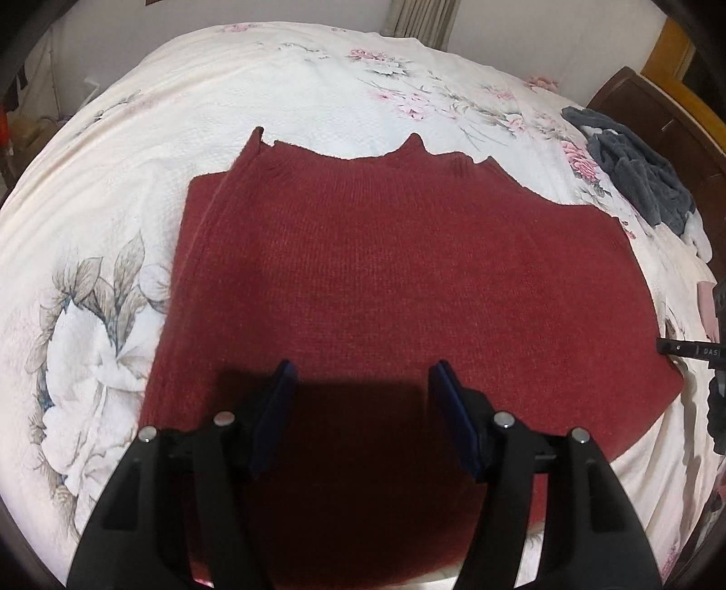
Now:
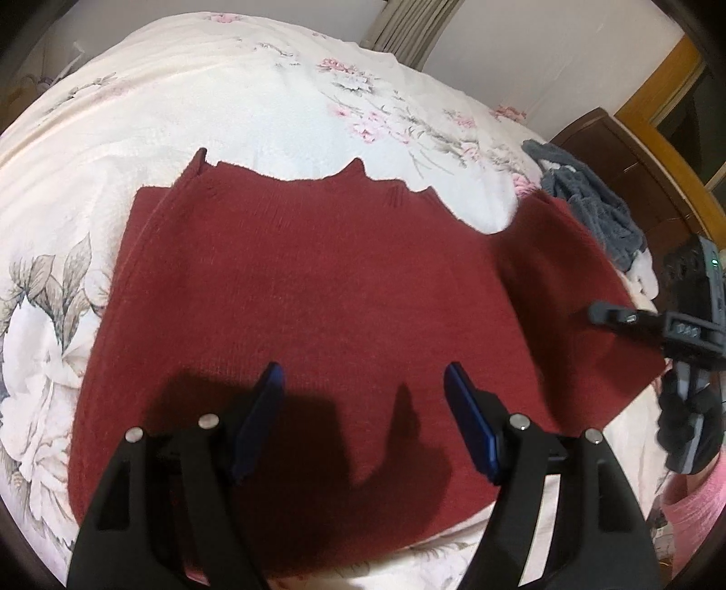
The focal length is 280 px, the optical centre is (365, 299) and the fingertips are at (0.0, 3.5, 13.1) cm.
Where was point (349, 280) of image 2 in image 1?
[436, 248]
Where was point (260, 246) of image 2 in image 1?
[335, 221]
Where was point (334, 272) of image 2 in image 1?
[419, 241]
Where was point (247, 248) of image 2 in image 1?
[323, 225]
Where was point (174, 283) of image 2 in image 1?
[248, 267]
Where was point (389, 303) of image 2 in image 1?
[477, 270]
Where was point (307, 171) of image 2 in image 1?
[365, 151]
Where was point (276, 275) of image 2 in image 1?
[358, 248]
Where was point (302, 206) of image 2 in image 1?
[370, 181]
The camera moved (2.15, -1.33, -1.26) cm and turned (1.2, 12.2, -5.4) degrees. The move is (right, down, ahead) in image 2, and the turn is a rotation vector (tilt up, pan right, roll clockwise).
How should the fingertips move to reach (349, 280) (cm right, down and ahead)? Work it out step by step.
Match in image 1: (436, 248)
Lens distortion: small
With the camera's turn undone = (436, 248) rotated by (-1.2, -12.2, 5.4) degrees = (379, 259)
Shift in x = 379 - 349 = 30 px
Pixels from centre = 379 - 365 = 14 px
Depth = (focal length * move right - pixels from centre * move ahead) / shift = (280 * 2.15 - 14 * (-1.26)) / 30 = (602 - (-17.64)) / 30 = 619.64 / 30 = 20.7 cm
Right of the camera = (x - centre x) * depth / focal length = (349 - 365) * 20.7 / 280 = -1.2 cm
Down from the camera = (y - centre y) * depth / focal length = (280 - 299) * 20.7 / 280 = -1.4 cm
From the fingertips = (right, down, depth) - fingertips = (-1.2, -1.4, 20.7) - (0.0, 3.5, 13.1) = (-1.2, -4.9, 7.6) cm
Between the fingers? no
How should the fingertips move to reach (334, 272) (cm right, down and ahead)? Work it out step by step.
Match in image 1: (419, 241)
Lens distortion: small
With the camera's turn undone = (419, 241) rotated by (-1.2, -12.2, 5.4) degrees = (364, 251)
Shift in x = 364 - 334 = 30 px
Pixels from centre = 364 - 365 = -1 px
Depth = (focal length * move right - pixels from centre * move ahead) / shift = (280 * 2.15 - (-1) * (-1.26)) / 30 = (602 - 1.26) / 30 = 600.74 / 30 = 20.0 cm
Right of the camera = (x - centre x) * depth / focal length = (334 - 365) * 20.0 / 280 = -2.2 cm
Down from the camera = (y - centre y) * depth / focal length = (272 - 299) * 20.0 / 280 = -1.9 cm
From the fingertips = (right, down, depth) - fingertips = (-2.2, -1.9, 20.0) - (0.0, 3.5, 13.1) = (-2.2, -5.4, 6.9) cm
Between the fingers? no
